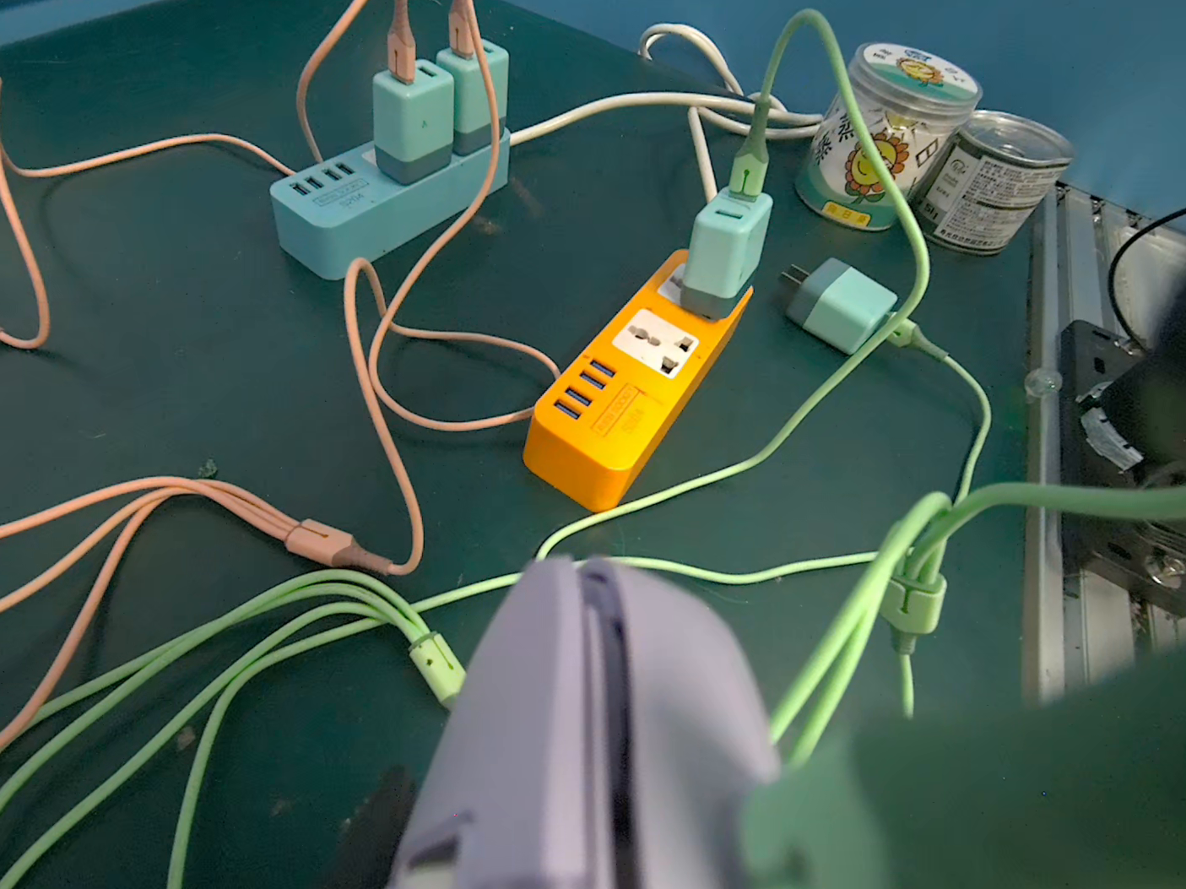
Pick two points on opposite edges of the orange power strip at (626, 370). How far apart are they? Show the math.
Real size ≈ 5.0 cm
Edges: (589, 346), (682, 408)
Size in pixels = √((682 - 589)² + (408 - 346)²) = 112 px
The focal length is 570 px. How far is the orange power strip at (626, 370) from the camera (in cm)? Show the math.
Distance = focal length × real size / size in pixels = 570 × 5.0 / 112 = 25.4 cm
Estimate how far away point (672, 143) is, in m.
0.45
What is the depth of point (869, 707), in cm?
21.8
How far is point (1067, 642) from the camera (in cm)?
25.0
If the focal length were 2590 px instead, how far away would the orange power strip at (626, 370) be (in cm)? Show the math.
Distance = focal length × real size / size in pixels = 2590 × 5.0 / 112 = 115.6 cm
